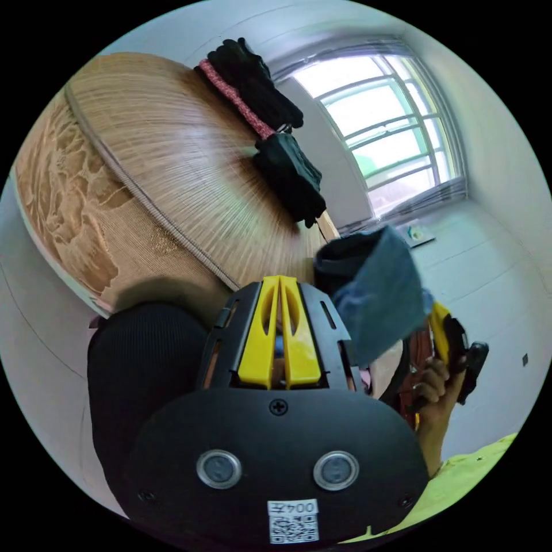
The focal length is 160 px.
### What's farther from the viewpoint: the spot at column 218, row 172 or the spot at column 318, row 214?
spot at column 318, row 214

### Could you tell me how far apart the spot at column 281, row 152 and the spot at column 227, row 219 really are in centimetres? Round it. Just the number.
40

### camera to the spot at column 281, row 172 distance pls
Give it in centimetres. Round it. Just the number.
51

